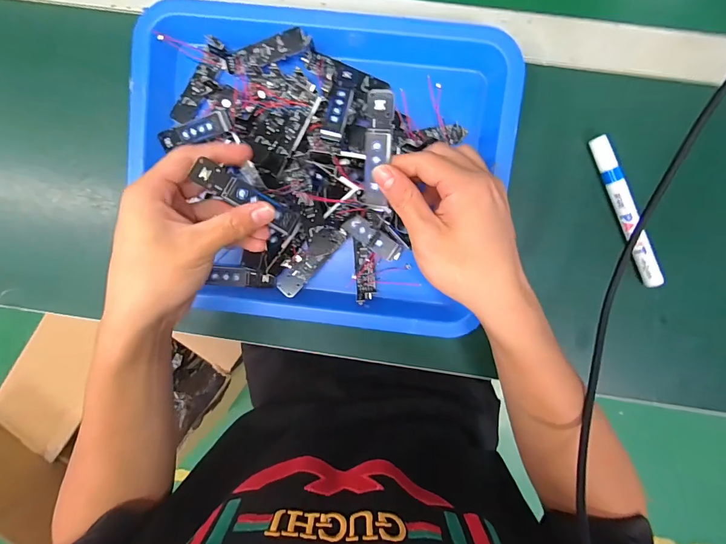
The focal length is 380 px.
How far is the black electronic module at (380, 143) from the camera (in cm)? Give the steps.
Edges: (381, 89), (376, 210)
Physical size across the view ~ 8.5 cm
Size in the image = sqrt((381 - 376)**2 + (210 - 89)**2) = 121 px
Distance from the camera = focal length * physical size / size in the image = 380 * 8.5 / 121 = 26.7 cm
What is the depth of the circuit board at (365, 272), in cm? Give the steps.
Edges: (359, 241), (361, 305)
Physical size across the view ~ 5.9 cm
Size in the image = sqrt((361 - 359)**2 + (305 - 241)**2) = 64 px
Distance from the camera = focal length * physical size / size in the image = 380 * 5.9 / 64 = 35.0 cm
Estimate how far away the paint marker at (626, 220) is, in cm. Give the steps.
Edges: (596, 136), (655, 287)
Physical size across the view ~ 14.4 cm
Size in the image = sqrt((655 - 596)**2 + (287 - 136)**2) = 162 px
Distance from the camera = focal length * physical size / size in the image = 380 * 14.4 / 162 = 33.8 cm
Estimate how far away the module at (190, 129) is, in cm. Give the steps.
Edges: (162, 146), (230, 119)
Physical size across the view ~ 6.4 cm
Size in the image = sqrt((230 - 162)**2 + (146 - 119)**2) = 73 px
Distance from the camera = focal length * physical size / size in the image = 380 * 6.4 / 73 = 33.3 cm
